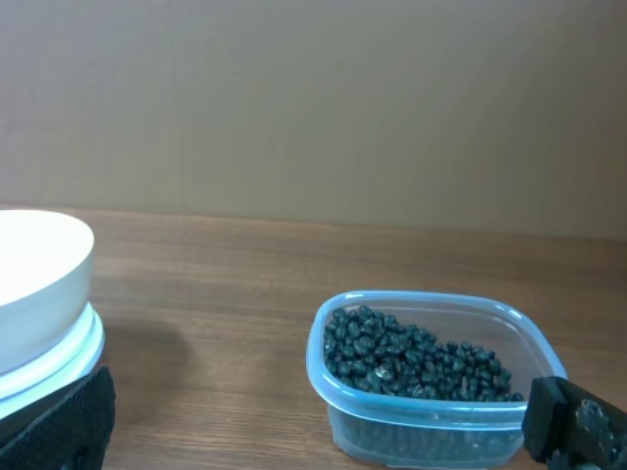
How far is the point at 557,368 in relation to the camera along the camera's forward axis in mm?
266

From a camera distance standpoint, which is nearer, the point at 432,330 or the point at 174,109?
the point at 432,330

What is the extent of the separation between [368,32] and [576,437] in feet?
1.756

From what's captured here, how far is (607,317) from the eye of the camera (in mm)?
448

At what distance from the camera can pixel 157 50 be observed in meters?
0.557

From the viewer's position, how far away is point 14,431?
68mm

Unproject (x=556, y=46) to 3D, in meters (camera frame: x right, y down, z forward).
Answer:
(0.298, -0.232, 0.524)

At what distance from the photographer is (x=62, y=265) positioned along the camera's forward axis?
368 millimetres

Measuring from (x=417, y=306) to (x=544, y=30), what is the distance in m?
0.407

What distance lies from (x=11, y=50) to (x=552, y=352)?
69.1 cm

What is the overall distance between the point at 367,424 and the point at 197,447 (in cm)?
11.9

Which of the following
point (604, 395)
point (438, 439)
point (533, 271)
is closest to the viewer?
point (438, 439)

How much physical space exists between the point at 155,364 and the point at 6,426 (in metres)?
0.317

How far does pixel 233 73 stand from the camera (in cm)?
56.3

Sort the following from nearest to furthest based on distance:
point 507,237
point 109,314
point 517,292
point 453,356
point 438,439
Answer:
point 438,439, point 453,356, point 109,314, point 517,292, point 507,237

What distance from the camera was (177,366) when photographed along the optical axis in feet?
1.190

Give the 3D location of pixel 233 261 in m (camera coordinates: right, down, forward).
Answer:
(-0.095, 0.032, 0.526)

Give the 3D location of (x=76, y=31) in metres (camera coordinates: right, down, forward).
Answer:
(-0.297, -0.255, 0.553)

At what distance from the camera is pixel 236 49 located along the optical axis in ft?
1.803

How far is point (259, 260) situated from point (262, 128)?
18.4 centimetres

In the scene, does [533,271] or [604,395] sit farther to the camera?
[533,271]

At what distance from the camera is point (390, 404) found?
24.0cm

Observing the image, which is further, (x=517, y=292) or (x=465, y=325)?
(x=517, y=292)
